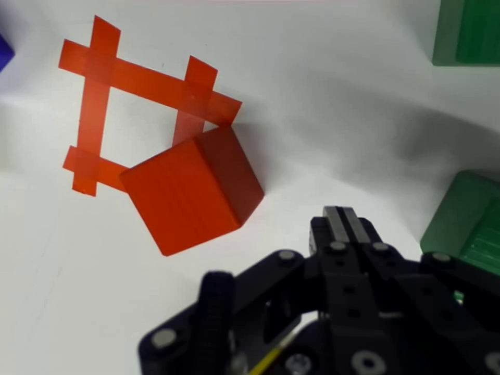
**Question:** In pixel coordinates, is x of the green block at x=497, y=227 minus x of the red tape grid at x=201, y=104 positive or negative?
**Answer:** Positive

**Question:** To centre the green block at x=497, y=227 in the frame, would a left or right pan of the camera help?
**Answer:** Right

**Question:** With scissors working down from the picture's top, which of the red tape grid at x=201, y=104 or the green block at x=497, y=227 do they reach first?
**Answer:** The red tape grid

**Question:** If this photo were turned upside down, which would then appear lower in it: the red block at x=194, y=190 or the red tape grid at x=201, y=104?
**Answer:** The red tape grid

